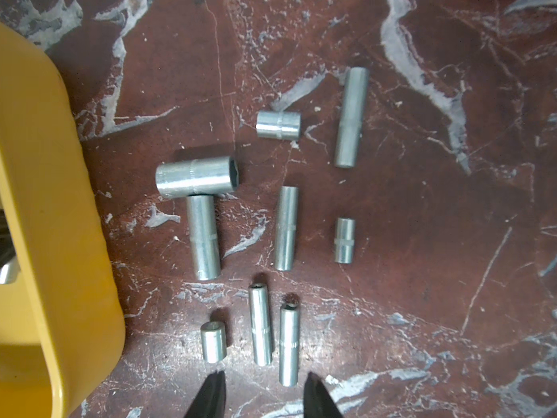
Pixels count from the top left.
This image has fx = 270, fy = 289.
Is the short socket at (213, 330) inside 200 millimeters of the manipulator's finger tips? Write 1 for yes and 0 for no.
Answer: 1
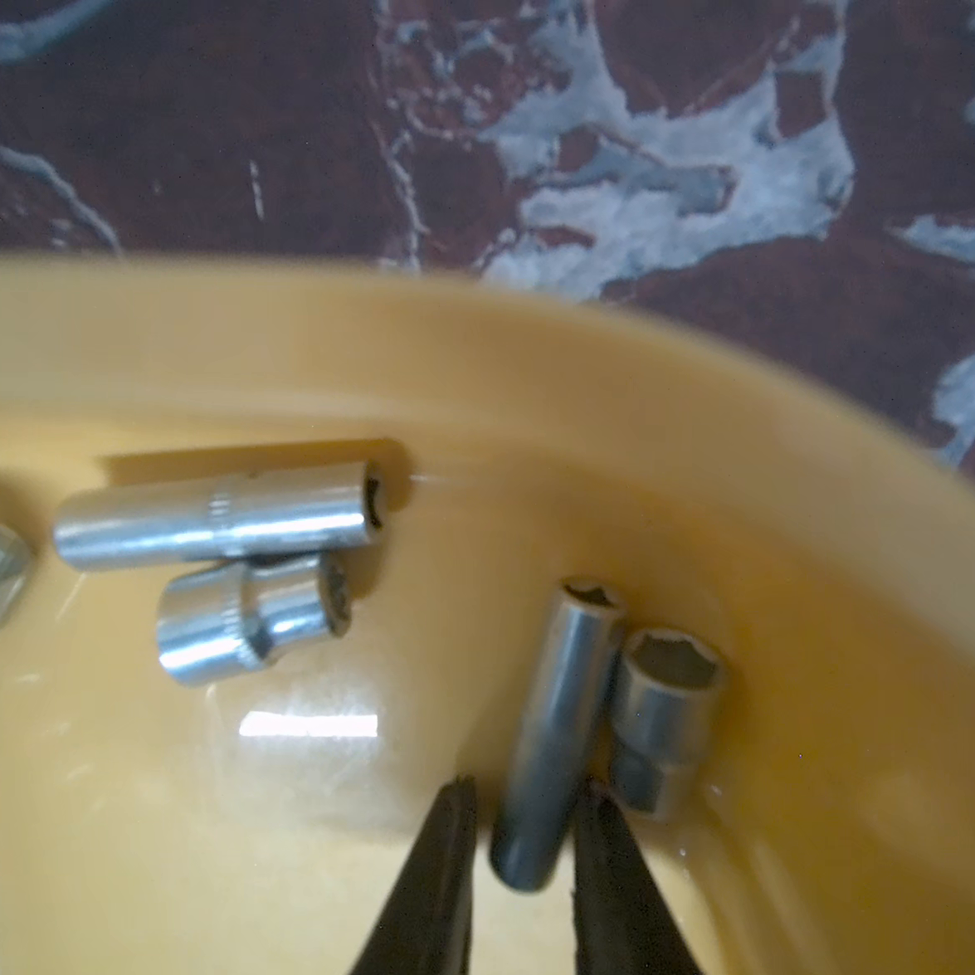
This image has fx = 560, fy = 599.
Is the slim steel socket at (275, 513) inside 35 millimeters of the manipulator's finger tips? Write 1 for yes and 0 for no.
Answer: 0
